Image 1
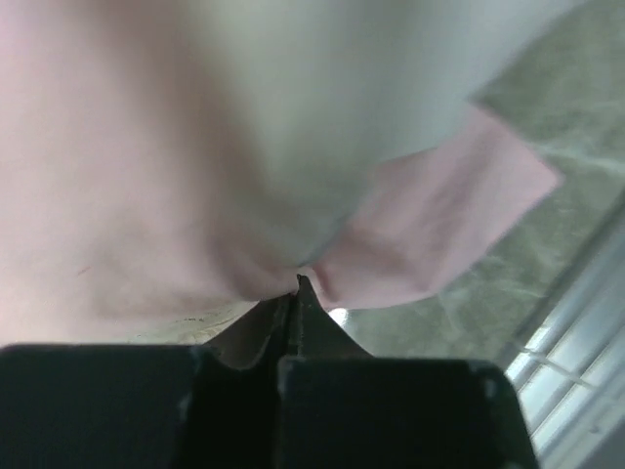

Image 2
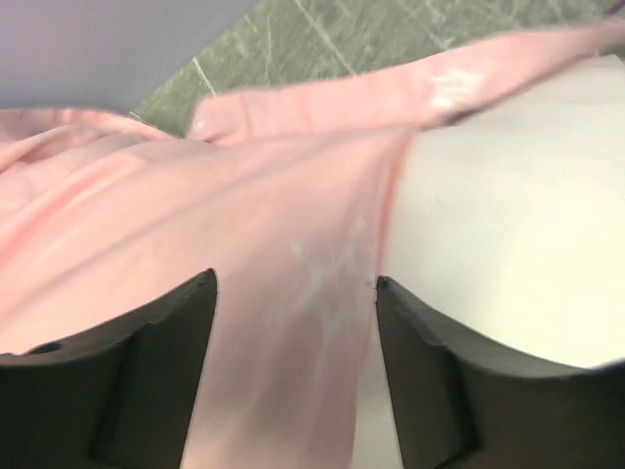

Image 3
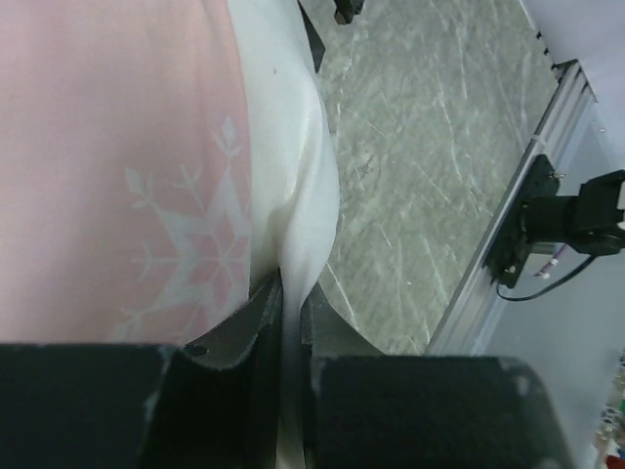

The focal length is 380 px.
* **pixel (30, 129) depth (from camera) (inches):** 6
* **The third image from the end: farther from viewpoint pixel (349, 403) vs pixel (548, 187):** pixel (548, 187)
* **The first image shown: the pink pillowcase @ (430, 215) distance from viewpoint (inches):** 9
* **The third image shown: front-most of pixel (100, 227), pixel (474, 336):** pixel (100, 227)
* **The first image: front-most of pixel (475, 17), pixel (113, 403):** pixel (113, 403)
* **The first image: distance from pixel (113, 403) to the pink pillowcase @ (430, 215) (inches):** 9
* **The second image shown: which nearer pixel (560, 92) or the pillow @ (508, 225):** pillow @ (508, 225)
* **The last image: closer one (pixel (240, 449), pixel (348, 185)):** pixel (240, 449)
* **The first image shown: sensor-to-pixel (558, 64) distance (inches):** 9
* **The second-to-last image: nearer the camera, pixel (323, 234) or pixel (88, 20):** pixel (323, 234)
